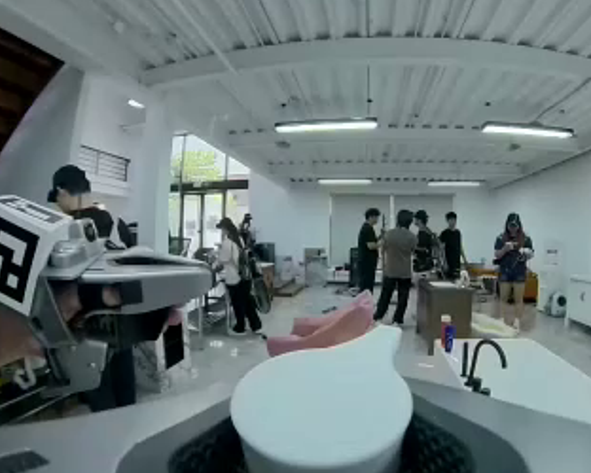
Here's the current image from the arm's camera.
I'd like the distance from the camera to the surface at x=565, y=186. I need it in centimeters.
366.1
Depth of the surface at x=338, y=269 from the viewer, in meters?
6.082
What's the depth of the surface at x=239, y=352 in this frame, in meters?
3.063
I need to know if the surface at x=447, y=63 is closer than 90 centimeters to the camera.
Nope
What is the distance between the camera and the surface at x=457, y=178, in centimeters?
507.0
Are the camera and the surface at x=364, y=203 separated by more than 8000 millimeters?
Nope
